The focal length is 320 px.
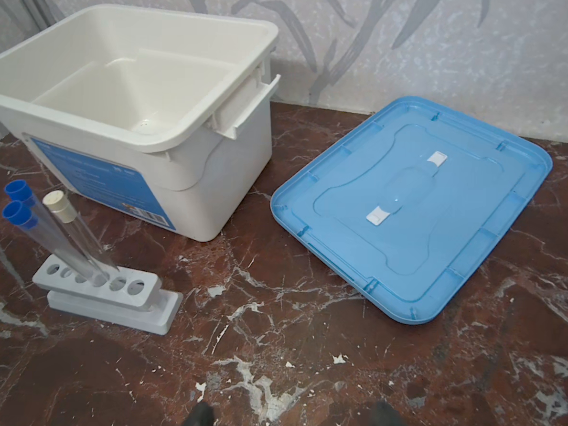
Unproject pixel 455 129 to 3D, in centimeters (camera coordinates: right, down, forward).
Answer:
(26.8, -12.1, 50.8)

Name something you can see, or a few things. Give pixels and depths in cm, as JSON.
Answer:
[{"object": "white rack", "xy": [118, 291], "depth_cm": 33.4}]

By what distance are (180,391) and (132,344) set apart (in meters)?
0.079

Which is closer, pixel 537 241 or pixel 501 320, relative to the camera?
pixel 501 320

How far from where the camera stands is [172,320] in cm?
35.9

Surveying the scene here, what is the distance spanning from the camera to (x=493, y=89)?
506 mm

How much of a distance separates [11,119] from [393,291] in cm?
47.4

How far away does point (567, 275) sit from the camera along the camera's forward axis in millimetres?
350

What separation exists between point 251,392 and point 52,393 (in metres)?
0.206

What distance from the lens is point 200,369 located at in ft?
1.062

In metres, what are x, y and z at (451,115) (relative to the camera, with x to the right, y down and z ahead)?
(0.268, -0.144, 0.522)

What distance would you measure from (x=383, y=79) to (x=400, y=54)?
0.043m

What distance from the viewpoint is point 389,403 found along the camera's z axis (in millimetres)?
288

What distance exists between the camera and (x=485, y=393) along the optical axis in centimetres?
28.6

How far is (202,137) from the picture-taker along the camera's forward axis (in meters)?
0.324

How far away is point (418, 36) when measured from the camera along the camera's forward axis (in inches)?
19.63

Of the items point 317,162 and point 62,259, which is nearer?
point 62,259

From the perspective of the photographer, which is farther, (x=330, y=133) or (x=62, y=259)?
(x=330, y=133)
